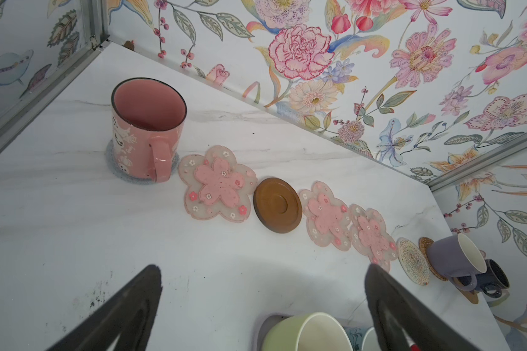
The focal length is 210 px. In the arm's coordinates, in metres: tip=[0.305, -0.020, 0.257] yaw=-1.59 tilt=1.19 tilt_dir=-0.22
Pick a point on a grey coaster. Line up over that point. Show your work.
Grey coaster: at (111, 164)
Where the gripper would land: (172, 319)
Offset right in the picture ≈ -0.136 m
Offset up in the picture ≈ 0.183 m
Picture right, in the arm's axes = (cos(yaw), sin(yaw)) = (cos(-1.59), sin(-1.59)) = (-0.019, -1.000)
Picture up, in the arm's axes = (-sin(yaw), cos(yaw)) = (1.000, -0.019)
Move = offset right × picture right + offset up × picture up = -0.136 × (-0.019, -1.000) + 0.183 × (1.000, -0.019) = (0.186, 0.133) m
Goal = tip + move = (0.305, -0.020) + (0.186, 0.133) = (0.491, 0.113) m
Distance to move = √(0.186² + 0.133²) = 0.229 m
Lined up before moving (within 0.02 m)? 0.229 ≥ 0.02, so no
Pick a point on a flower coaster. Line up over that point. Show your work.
Flower coaster: at (220, 182)
Where the gripper would land: (172, 319)
Offset right in the picture ≈ 0.039 m
Offset up in the picture ≈ 0.200 m
Picture right, in the arm's axes = (cos(yaw), sin(yaw)) = (cos(-1.59), sin(-1.59)) = (-0.019, -1.000)
Picture up, in the arm's axes = (-sin(yaw), cos(yaw)) = (1.000, -0.019)
Move = offset right × picture right + offset up × picture up = 0.039 × (-0.019, -1.000) + 0.200 × (1.000, -0.019) = (0.199, -0.043) m
Goal = tip + move = (0.305, -0.020) + (0.199, -0.043) = (0.504, -0.063) m
Distance to move = √(0.199² + (-0.043)²) = 0.204 m
Lined up before moving (within 0.02 m)? 0.204 ≥ 0.02, so no
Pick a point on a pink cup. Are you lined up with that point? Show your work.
Pink cup: at (149, 106)
Where the gripper would land: (172, 319)
Offset right in the picture ≈ -0.102 m
Offset up in the picture ≈ 0.233 m
Picture right, in the arm's axes = (cos(yaw), sin(yaw)) = (cos(-1.59), sin(-1.59)) = (-0.019, -1.000)
Picture up, in the arm's axes = (-sin(yaw), cos(yaw)) = (1.000, -0.019)
Move = offset right × picture right + offset up × picture up = -0.102 × (-0.019, -1.000) + 0.233 × (1.000, -0.019) = (0.235, 0.098) m
Goal = tip + move = (0.305, -0.020) + (0.235, 0.098) = (0.540, 0.078) m
Distance to move = √(0.235² + 0.098²) = 0.255 m
Lined up (within 0.02 m)? 0.255 ≥ 0.02, so no
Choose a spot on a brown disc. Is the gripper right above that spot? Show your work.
Brown disc: at (277, 206)
Where the gripper would land: (172, 319)
Offset right in the picture ≈ 0.160 m
Offset up in the picture ≈ 0.178 m
Picture right, in the arm's axes = (cos(yaw), sin(yaw)) = (cos(-1.59), sin(-1.59)) = (-0.019, -1.000)
Picture up, in the arm's axes = (-sin(yaw), cos(yaw)) = (1.000, -0.019)
Move = offset right × picture right + offset up × picture up = 0.160 × (-0.019, -1.000) + 0.178 × (1.000, -0.019) = (0.175, -0.163) m
Goal = tip + move = (0.305, -0.020) + (0.175, -0.163) = (0.480, -0.183) m
Distance to move = √(0.175² + (-0.163)²) = 0.239 m
Lined up (within 0.02 m)? 0.239 ≥ 0.02, so no
